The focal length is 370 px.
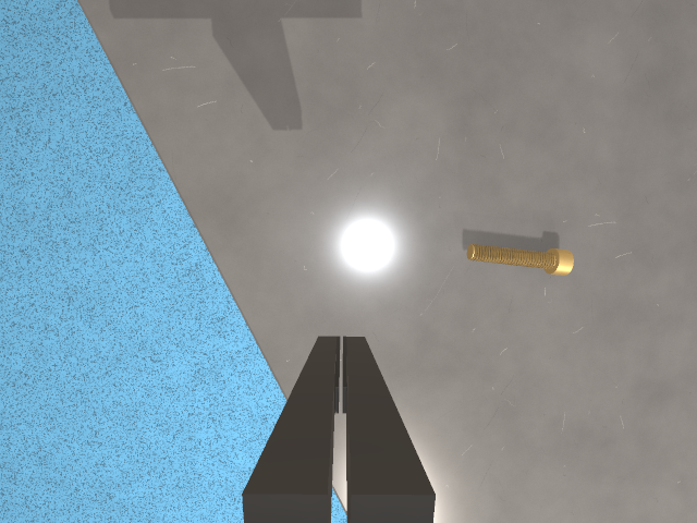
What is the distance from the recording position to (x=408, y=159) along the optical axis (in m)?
0.261

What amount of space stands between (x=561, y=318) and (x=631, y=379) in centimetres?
7.5

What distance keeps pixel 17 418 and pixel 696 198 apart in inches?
54.17

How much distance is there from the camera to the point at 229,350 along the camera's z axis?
0.975 m

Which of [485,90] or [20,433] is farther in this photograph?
[20,433]

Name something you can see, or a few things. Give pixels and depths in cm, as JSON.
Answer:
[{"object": "bolt", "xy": [524, 258], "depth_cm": 25.6}]

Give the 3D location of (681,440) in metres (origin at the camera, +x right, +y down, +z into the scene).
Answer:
(0.259, 0.140, 0.287)

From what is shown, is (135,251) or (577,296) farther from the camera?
(135,251)

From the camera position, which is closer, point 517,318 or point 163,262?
point 517,318

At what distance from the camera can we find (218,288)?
96.5 cm

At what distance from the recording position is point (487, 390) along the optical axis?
0.900 feet

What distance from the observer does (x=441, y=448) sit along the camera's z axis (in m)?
0.274

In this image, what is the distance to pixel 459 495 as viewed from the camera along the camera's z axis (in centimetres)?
27.7

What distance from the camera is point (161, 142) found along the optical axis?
250mm

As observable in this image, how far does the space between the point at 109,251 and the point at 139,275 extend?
96 mm

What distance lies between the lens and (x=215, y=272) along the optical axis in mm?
962

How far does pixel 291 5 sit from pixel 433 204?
167 mm

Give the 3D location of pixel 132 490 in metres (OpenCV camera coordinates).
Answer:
(-0.574, 0.608, 0.978)
